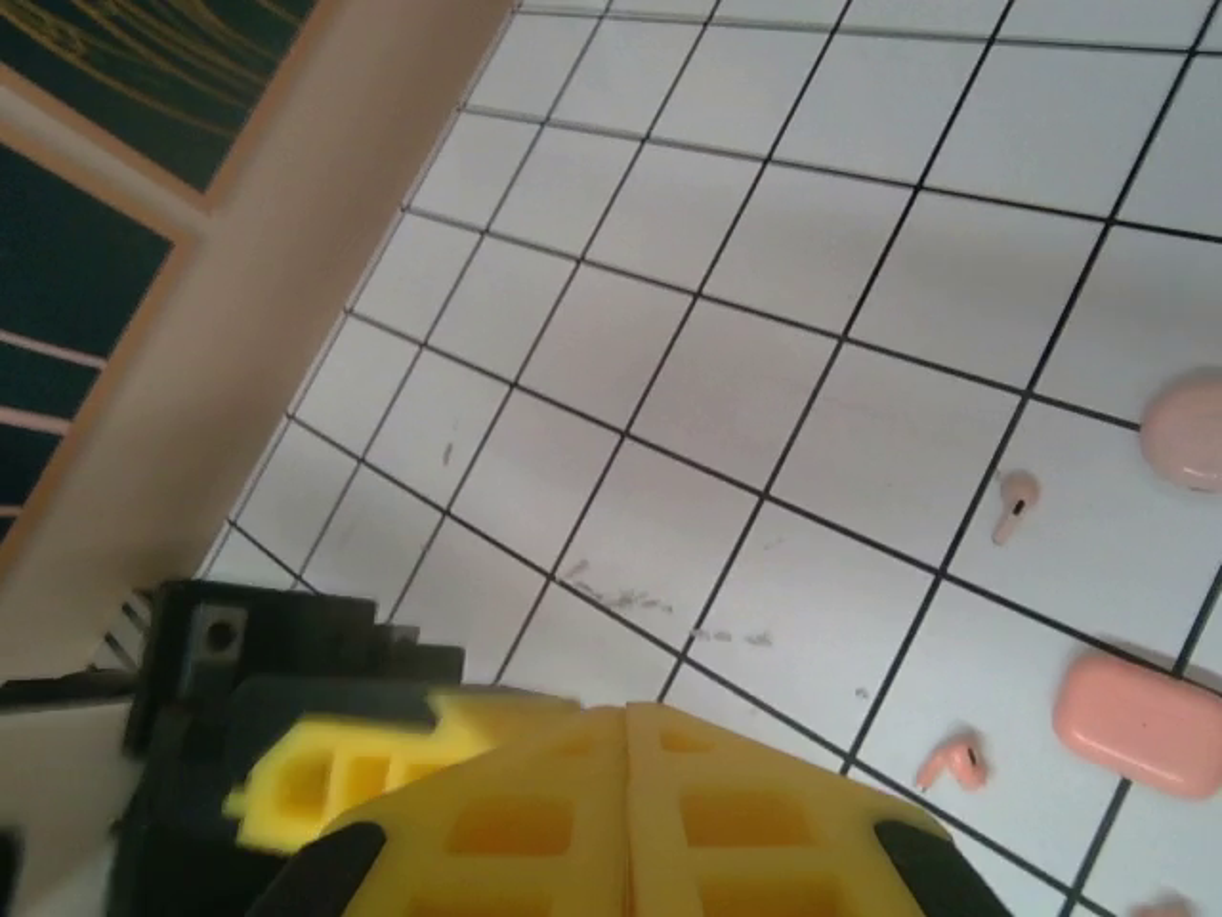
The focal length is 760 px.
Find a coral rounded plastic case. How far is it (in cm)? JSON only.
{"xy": [1142, 723], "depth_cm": 30.6}
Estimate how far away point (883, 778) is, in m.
0.35
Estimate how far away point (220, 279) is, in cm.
60.9
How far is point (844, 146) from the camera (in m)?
0.46
